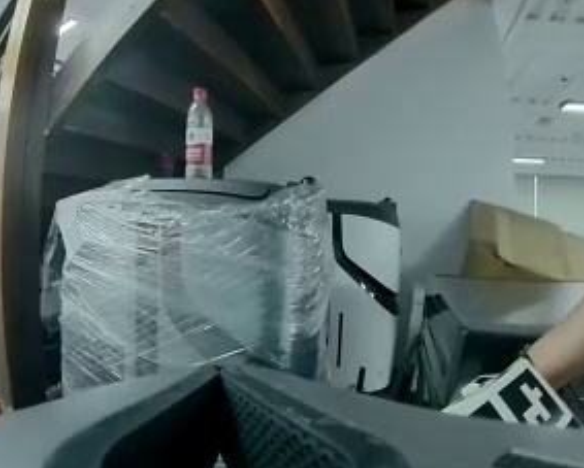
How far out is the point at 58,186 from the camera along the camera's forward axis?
1.14m

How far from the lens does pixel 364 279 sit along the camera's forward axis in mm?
1314

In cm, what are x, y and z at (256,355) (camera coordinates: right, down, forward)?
(-6.0, 23.1, 57.4)

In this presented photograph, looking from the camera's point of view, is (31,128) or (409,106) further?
(409,106)

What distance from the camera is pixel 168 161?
4.541 feet

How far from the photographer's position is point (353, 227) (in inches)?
52.26

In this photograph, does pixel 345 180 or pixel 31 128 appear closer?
pixel 31 128

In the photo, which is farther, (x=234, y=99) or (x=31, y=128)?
(x=234, y=99)

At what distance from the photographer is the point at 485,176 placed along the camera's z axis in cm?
167.0

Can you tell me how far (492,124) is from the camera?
1.63m

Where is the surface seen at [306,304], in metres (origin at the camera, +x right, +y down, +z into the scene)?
(0.031, 0.138, 0.622)

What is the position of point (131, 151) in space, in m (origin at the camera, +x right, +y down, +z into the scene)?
(-0.788, -0.416, 1.381)

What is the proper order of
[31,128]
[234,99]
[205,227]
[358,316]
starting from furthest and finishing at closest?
1. [234,99]
2. [358,316]
3. [31,128]
4. [205,227]

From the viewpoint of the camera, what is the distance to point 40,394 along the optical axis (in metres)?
0.87

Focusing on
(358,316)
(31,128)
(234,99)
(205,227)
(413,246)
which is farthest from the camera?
(413,246)

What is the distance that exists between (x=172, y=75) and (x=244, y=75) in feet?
1.09

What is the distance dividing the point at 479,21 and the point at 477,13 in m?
0.05

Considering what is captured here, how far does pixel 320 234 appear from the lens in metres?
0.69

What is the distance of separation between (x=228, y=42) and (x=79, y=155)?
0.81 metres

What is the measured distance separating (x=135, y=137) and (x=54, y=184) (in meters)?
0.43

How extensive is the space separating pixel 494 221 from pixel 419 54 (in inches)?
41.30

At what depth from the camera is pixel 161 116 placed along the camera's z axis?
4.254ft

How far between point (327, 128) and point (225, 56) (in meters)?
0.82
